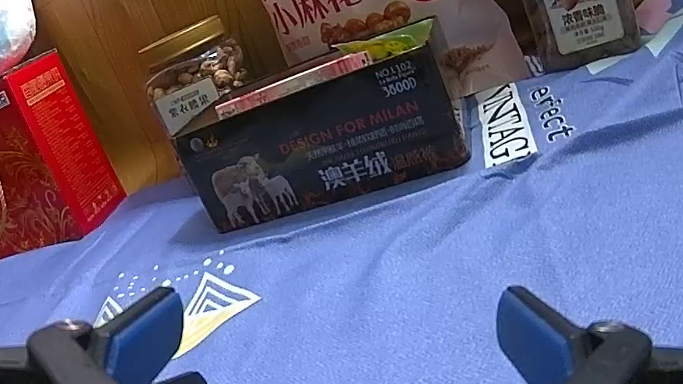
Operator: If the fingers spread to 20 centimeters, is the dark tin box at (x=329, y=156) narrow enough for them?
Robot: Yes
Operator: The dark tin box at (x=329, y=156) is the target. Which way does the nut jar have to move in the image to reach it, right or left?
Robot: right
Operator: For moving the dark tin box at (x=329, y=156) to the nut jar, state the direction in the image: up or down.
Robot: up
